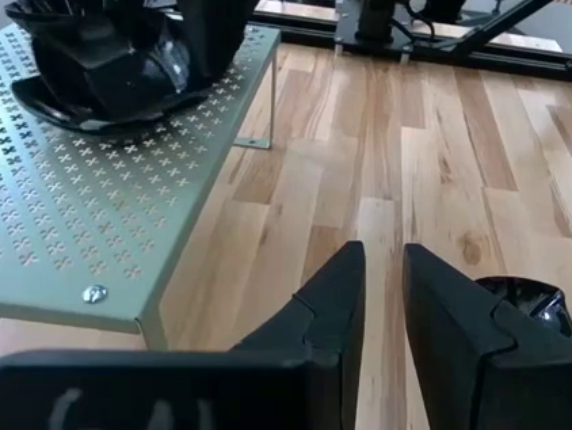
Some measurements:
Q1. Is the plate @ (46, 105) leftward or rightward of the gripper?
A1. Left.

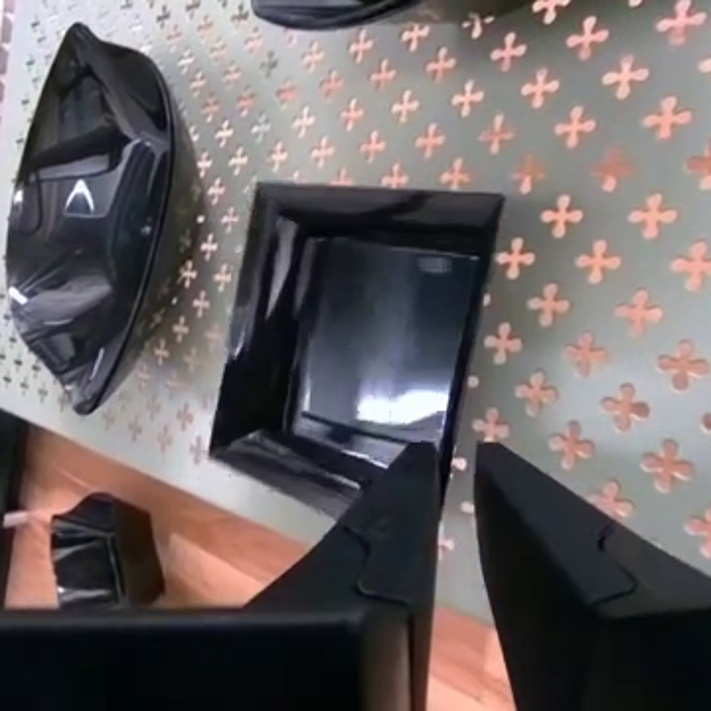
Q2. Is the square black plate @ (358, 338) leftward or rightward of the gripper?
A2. Left.

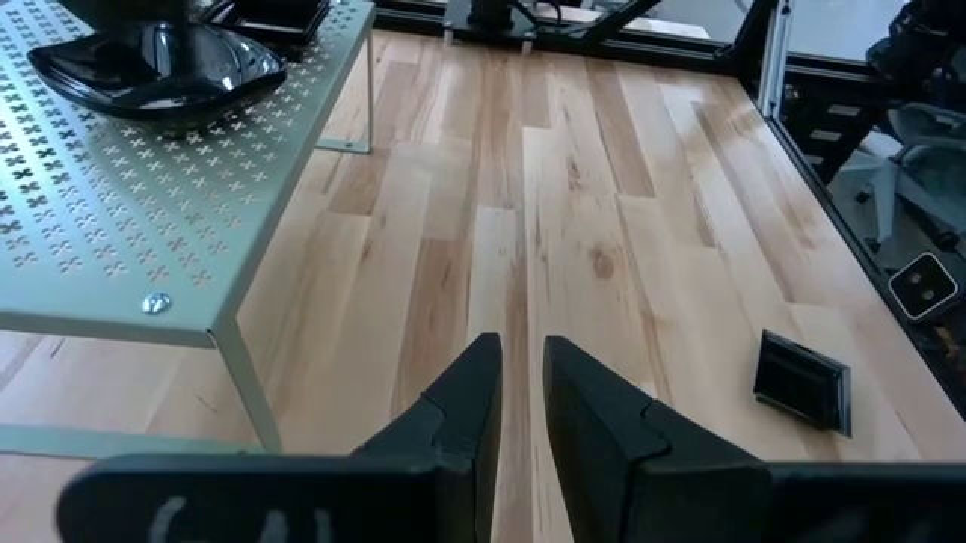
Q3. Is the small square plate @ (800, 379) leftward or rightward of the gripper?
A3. Right.

